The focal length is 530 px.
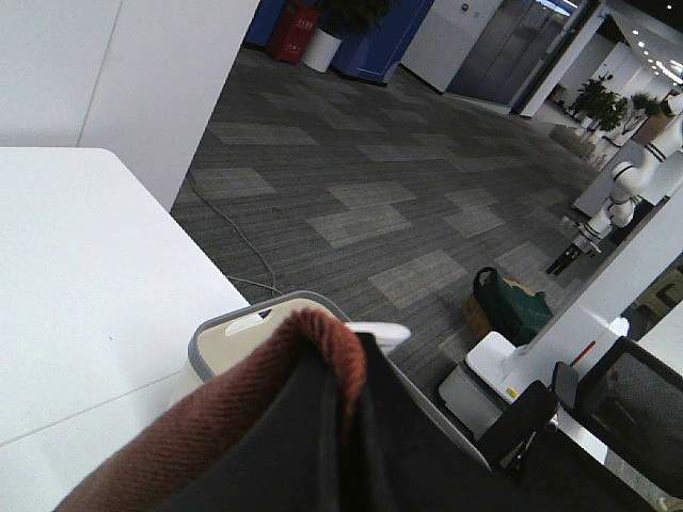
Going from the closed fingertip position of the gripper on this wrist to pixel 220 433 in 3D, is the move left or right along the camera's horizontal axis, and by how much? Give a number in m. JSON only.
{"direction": "left", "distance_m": 0.025}

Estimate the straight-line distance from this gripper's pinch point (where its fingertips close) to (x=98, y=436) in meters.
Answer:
0.67

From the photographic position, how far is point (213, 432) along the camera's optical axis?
0.11m

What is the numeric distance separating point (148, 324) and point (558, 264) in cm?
172.1

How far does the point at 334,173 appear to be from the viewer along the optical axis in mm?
3697

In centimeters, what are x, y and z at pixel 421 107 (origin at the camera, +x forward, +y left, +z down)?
(656.1, -101.2, -155.8)

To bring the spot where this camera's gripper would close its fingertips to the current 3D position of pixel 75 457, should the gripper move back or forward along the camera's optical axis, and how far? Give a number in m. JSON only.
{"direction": "forward", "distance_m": 0.518}

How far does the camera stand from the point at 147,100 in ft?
4.21

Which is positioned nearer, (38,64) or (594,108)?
(38,64)

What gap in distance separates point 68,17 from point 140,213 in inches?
15.26

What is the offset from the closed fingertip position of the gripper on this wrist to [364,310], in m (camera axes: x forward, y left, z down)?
(2.422, -0.120, 0.348)

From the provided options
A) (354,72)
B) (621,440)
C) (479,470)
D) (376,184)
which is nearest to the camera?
(479,470)

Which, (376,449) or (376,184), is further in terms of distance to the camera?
(376,184)

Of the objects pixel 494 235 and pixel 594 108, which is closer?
pixel 494 235

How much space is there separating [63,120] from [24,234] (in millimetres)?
362

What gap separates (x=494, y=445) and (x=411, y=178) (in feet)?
10.03

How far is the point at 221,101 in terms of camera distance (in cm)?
377.8

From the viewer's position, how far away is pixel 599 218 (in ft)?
6.27

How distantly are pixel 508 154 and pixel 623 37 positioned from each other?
7.073 feet

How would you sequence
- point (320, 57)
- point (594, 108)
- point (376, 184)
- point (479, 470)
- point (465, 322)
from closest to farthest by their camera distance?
point (479, 470) → point (465, 322) → point (376, 184) → point (320, 57) → point (594, 108)

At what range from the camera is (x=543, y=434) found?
1.59 m

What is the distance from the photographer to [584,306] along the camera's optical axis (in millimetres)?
1941

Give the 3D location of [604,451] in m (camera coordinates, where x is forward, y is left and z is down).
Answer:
(1.984, -0.989, 0.819)

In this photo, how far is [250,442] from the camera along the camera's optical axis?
75 millimetres

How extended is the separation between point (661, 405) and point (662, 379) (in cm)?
7.7

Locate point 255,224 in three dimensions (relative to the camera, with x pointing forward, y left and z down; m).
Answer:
(2.697, 0.431, -0.040)

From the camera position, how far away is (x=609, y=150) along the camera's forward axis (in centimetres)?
689.0
